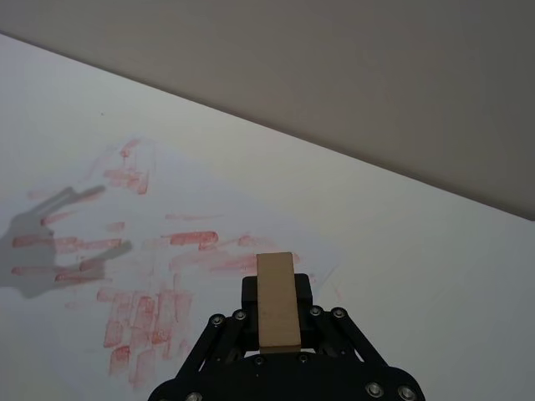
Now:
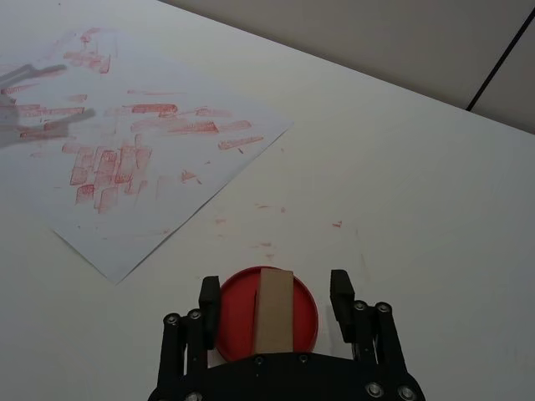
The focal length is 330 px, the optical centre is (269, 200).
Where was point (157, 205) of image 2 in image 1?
hidden
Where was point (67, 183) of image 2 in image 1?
[101, 344]
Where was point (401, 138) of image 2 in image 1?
[467, 267]
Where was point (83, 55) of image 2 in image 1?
[122, 173]
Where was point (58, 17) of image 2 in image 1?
[100, 129]
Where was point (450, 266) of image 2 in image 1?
out of view
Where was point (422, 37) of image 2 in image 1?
[477, 146]
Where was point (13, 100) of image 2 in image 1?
[52, 232]
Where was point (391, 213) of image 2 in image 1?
[473, 383]
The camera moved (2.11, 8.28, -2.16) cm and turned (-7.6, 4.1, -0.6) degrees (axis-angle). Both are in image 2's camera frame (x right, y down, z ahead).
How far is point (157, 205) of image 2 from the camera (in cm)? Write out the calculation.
In image 1: hidden, so can't triangulate
Estimated depth: about 24.7 cm
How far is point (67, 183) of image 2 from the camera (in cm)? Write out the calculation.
In image 1: (101, 344)
Lens distortion: small
With the camera's turn undone = (101, 344) rotated by (7.6, -4.1, 0.6) degrees = (78, 297)
Disparity in y = 297 - 183 = 114 px
Pixels from centre = 297 - 200 = 97 px
Depth = (focal length * move down - pixels from centre * move ahead) / disparity = (330 * 8.28 - 97 * (-2.16)) / 114 = (2732.4 - (-209.52)) / 114 = 2941.92 / 114 = 25.8 cm
